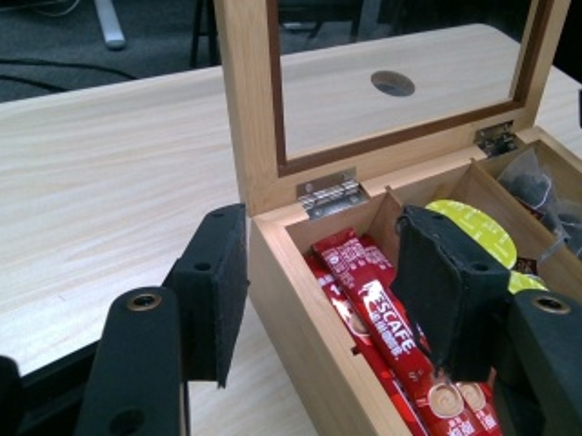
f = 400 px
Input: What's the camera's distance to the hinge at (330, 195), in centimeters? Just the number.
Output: 21.5
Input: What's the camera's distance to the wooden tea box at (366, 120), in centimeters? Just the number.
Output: 22.2
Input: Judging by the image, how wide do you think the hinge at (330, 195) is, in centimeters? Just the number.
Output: 2.1
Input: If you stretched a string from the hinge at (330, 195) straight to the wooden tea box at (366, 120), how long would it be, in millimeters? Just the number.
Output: 48
